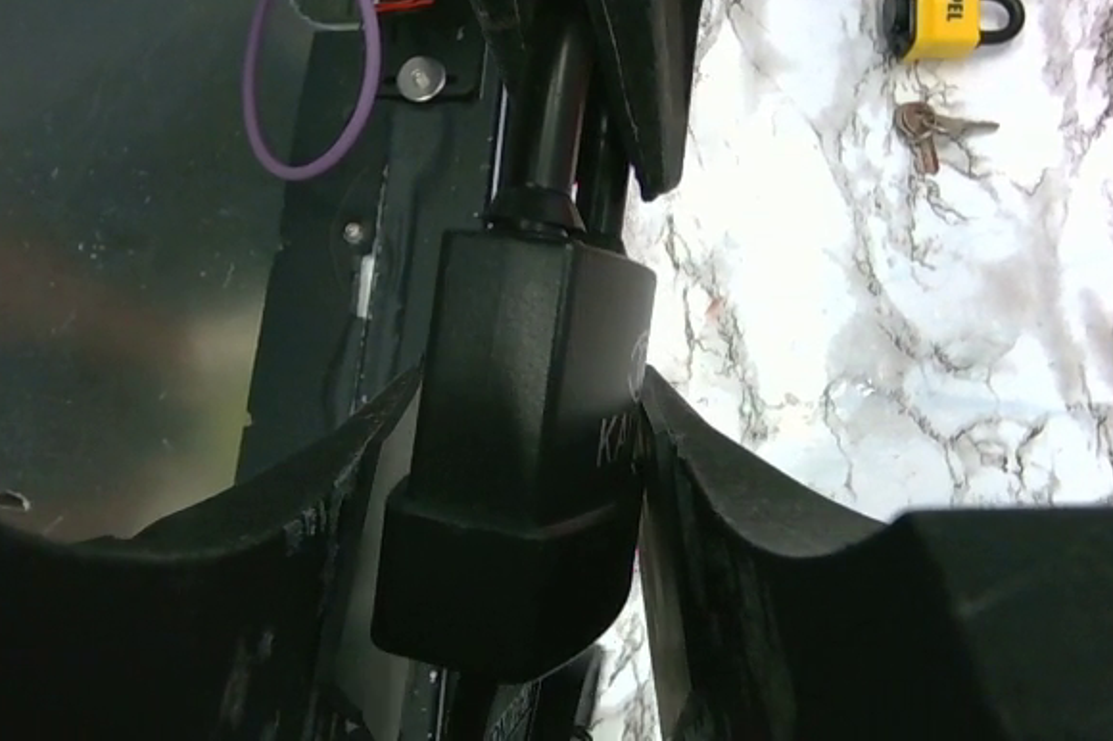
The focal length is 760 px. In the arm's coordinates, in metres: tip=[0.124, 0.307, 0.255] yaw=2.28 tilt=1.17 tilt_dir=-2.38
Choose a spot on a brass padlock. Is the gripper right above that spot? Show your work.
Brass padlock: at (931, 2)
Spot straight below the gripper: (528, 384)
Offset right in the picture: about 0.176 m
Offset up in the picture: about 0.228 m
Picture right, in the arm's axes = (cos(yaw), sin(yaw)) = (cos(2.28), sin(2.28)) = (-0.651, 0.759)
Picture up, in the arm's axes = (-sin(yaw), cos(yaw)) = (-0.759, -0.651)
Move = offset right * picture right + offset up * picture up = 0.176 * (-0.651, 0.759) + 0.228 * (-0.759, -0.651) = (-0.288, -0.015) m
Target = tip + move = (0.124, 0.307) + (-0.288, -0.015) = (-0.164, 0.292) m
Distance to move = sqrt((-0.288)^2 + (-0.015)^2) = 0.288 m
Lined up (within 0.02 m)? 0.288 >= 0.02, so no
